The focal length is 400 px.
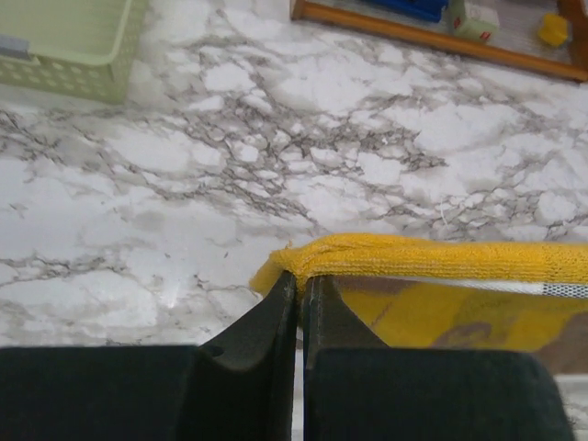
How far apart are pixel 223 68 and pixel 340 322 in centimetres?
44.5

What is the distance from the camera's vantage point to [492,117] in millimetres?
547

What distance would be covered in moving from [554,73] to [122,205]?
2.095ft

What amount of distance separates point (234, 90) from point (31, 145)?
211mm

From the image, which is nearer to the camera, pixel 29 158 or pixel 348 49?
pixel 29 158

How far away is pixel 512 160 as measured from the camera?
1.742 ft

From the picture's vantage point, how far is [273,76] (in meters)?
0.49

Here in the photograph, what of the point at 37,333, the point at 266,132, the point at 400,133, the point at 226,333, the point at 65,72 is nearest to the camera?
the point at 226,333

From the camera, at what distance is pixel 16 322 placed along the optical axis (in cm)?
35.2

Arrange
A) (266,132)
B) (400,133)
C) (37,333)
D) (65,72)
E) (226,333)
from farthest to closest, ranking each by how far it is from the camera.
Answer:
(400,133) > (266,132) > (65,72) > (37,333) > (226,333)

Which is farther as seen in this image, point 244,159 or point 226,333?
point 244,159

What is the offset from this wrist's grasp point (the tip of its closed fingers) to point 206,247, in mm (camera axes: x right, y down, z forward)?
(-91, 7, 256)

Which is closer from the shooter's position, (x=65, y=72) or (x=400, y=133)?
(x=65, y=72)

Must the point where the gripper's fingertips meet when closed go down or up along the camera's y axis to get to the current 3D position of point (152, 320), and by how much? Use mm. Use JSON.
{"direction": "down", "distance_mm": 71}

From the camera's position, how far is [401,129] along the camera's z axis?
1.657 feet

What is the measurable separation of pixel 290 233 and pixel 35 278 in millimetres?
235

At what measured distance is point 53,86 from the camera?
0.41m

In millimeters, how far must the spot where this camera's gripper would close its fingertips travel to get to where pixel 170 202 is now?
294

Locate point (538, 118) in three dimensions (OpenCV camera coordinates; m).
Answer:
(0.368, -0.154, 0.569)

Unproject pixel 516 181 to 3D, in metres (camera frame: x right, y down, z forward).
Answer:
(0.306, -0.054, 0.521)

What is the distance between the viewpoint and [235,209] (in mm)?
424

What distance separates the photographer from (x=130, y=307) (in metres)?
0.37

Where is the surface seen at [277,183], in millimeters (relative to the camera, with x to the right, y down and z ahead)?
(-16, -41, 443)

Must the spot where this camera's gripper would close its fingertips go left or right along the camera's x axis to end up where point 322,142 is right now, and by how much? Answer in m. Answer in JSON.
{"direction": "right", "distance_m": 0.030}

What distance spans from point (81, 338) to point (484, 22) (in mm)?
612

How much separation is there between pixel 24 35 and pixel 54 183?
0.554 ft

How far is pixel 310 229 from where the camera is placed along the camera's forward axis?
1.424 ft
